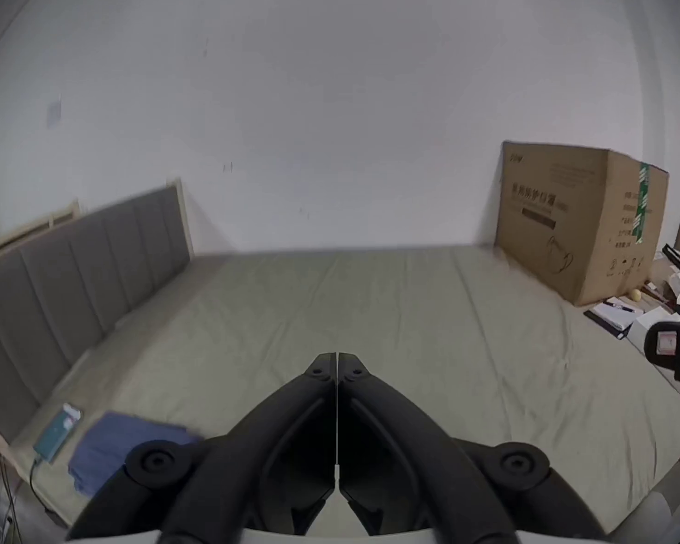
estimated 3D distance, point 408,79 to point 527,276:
915 millimeters.
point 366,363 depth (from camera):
546 millimeters.
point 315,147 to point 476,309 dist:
849 millimeters.
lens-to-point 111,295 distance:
624 millimeters.
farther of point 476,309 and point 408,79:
Point 408,79.
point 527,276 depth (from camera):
834 millimeters.
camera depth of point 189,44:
746 millimeters.
